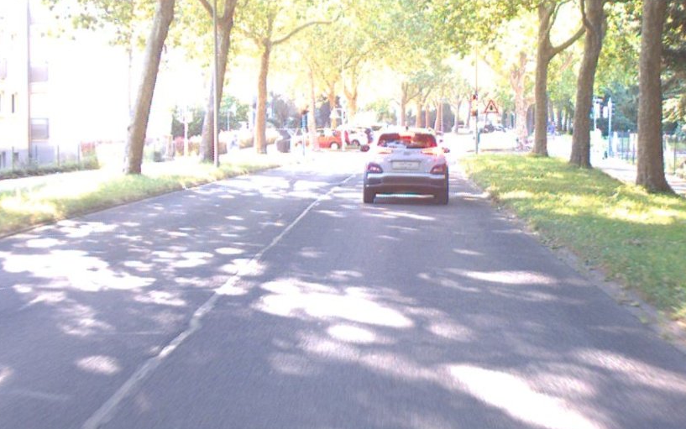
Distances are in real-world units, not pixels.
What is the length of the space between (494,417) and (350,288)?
5.77 m

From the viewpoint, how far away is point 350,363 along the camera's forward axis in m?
8.80

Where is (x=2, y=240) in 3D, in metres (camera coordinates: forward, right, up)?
(18.31, -4.51, -0.32)

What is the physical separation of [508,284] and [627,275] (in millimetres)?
1215

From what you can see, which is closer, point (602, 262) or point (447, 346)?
point (447, 346)

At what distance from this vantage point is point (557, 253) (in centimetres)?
1651

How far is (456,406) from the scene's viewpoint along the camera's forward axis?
7559 mm

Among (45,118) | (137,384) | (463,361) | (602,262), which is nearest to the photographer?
(137,384)

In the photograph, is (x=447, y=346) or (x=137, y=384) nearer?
(x=137, y=384)

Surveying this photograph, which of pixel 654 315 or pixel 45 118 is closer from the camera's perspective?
pixel 654 315

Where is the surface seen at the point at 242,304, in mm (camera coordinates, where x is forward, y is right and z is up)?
(11709, -856, -729)

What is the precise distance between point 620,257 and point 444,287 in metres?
2.74

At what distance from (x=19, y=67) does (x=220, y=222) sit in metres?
48.1

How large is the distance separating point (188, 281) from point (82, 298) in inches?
58.1

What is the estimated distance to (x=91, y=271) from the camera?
14.4 metres

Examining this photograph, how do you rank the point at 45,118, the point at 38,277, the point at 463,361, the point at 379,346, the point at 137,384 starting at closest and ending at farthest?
the point at 137,384 → the point at 463,361 → the point at 379,346 → the point at 38,277 → the point at 45,118

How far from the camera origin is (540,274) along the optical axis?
14059 millimetres

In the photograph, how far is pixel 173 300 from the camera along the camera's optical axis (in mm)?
11987

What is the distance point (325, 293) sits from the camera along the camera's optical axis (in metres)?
12.4

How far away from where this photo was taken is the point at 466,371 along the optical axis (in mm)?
8603

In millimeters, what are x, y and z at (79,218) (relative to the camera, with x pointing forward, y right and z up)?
(22373, -4290, -54)

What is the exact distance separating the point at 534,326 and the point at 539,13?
169ft

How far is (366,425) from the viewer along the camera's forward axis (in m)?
7.06
